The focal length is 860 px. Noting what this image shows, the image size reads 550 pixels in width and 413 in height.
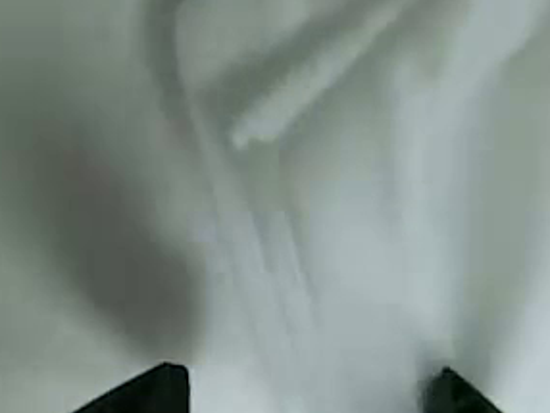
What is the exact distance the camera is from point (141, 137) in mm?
109

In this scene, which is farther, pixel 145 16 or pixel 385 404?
pixel 385 404

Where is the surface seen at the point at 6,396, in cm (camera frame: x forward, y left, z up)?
(12.3, 3.9, -2.8)

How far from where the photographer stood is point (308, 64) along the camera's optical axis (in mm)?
111

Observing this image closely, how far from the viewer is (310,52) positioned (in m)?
0.110

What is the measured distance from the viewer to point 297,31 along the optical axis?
10.9 cm

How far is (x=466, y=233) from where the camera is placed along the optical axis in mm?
122

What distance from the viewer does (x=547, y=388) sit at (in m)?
0.130

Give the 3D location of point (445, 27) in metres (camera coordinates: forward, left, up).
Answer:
(0.111, -0.021, 0.022)

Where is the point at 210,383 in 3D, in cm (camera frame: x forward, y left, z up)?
(12.8, 1.0, -2.7)

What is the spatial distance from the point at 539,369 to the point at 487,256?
0.020m

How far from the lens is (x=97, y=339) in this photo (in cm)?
12.0

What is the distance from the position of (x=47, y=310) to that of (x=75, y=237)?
0.040ft

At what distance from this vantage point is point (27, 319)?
118 mm

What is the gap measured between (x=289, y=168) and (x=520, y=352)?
0.148 feet

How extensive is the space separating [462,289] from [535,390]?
0.020 meters

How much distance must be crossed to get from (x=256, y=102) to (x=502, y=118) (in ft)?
0.107

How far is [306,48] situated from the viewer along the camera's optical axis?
0.360ft

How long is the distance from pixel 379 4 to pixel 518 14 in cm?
1.7

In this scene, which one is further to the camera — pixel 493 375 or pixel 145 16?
pixel 493 375
